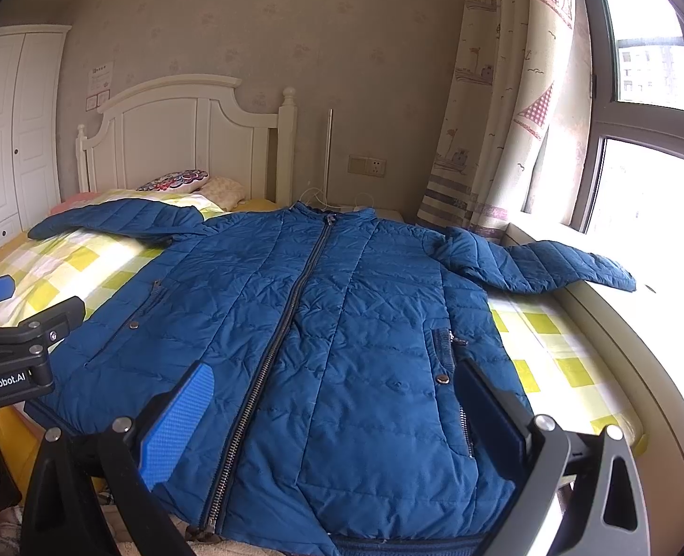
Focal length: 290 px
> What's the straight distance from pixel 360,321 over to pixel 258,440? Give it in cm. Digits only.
17.5
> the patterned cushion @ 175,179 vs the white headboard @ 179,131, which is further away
white headboard
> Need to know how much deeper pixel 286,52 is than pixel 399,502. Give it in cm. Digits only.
89.5
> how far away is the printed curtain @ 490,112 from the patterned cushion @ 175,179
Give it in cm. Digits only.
118.8
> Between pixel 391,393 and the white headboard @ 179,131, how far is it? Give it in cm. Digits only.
155.7
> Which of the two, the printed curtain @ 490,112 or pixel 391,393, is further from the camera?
printed curtain @ 490,112
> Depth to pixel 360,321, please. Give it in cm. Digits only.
32.1
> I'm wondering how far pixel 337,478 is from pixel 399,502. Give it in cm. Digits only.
4.7
